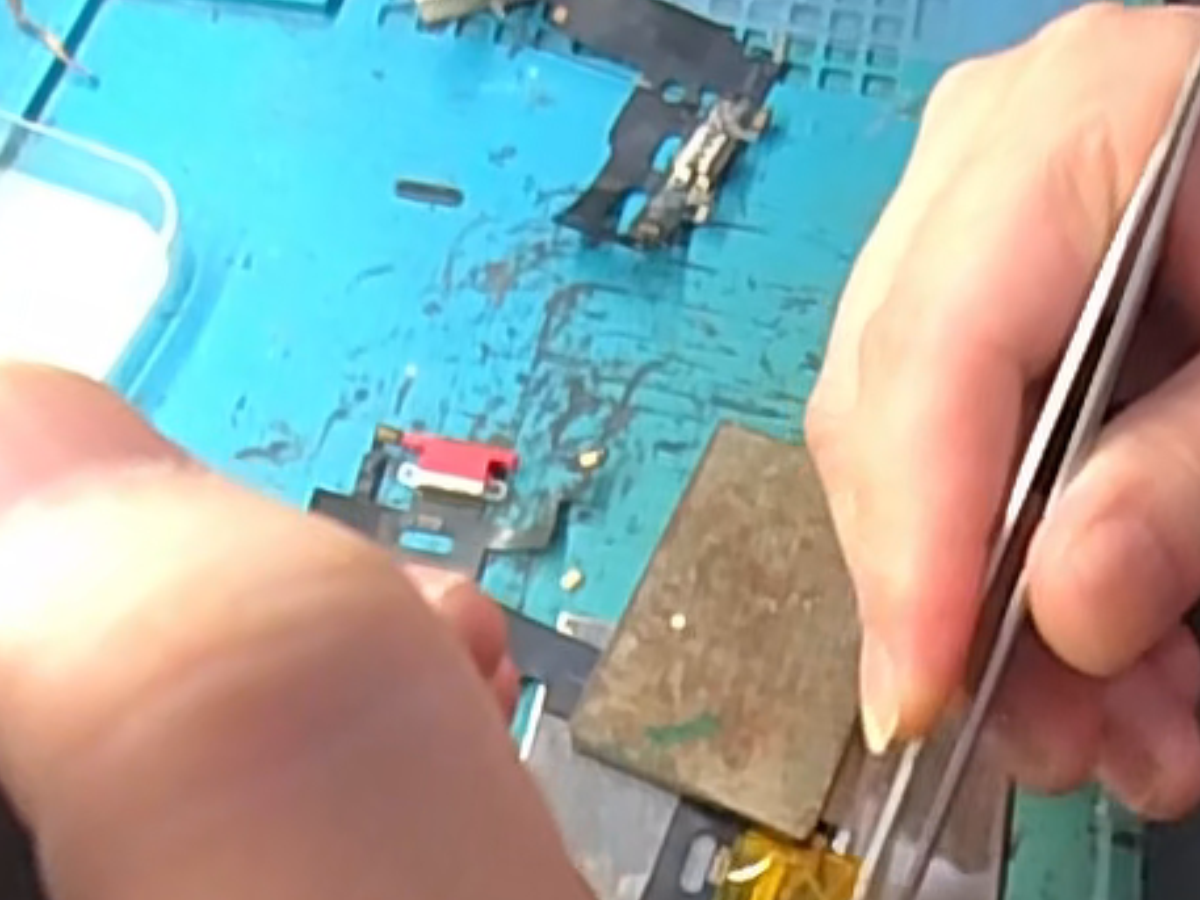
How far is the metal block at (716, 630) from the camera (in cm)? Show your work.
Endpoints: (805, 446), (655, 787)
Real size ≈ 5.6 cm
Size in pixels = sqrt((805 - 655)^2 + (787 - 446)^2) = 373 px
Focal length ≈ 1520 px
Distance = focal length * real size / size in pixels = 1520 * 5.6 / 373 = 22.8 cm
